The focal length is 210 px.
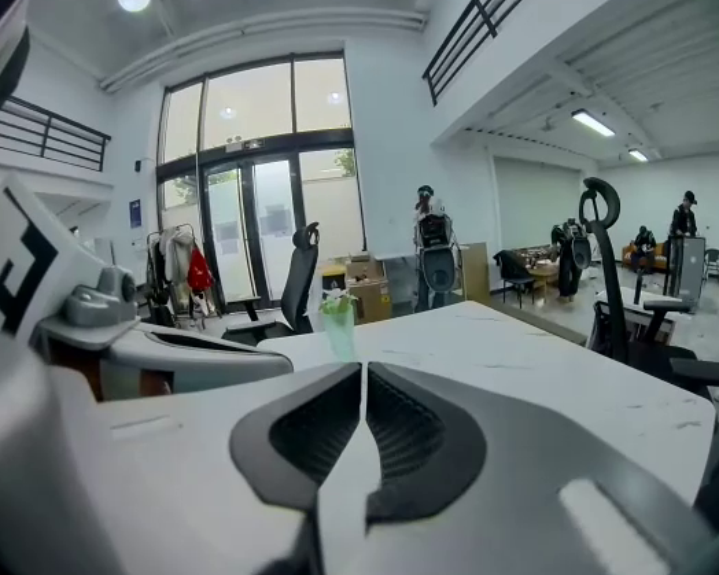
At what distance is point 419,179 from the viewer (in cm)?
264.4

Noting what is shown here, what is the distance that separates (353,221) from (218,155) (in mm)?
2426

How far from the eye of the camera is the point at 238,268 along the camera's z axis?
301.3cm

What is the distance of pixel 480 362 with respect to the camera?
0.35 meters

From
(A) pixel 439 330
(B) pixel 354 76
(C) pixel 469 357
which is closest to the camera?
(C) pixel 469 357

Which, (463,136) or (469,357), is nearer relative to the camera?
(469,357)

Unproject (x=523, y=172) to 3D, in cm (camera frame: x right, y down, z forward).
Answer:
(285.6, -192.4, 265.6)

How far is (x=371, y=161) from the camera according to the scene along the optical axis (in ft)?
8.49

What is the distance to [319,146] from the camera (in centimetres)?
267.4

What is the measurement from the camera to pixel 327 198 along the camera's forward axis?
2918 mm

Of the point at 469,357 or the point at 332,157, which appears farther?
the point at 332,157

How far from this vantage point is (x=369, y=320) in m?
2.33

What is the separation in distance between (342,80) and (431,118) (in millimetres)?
1661

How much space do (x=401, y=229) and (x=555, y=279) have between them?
8.239ft

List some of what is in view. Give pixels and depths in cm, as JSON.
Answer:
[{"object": "flower", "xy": [338, 303], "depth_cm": 47.3}]

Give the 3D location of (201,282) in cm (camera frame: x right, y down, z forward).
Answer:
(-220.8, -2.5, 250.6)

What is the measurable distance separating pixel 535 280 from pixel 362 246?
106.12 inches

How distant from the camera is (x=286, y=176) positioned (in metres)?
2.76
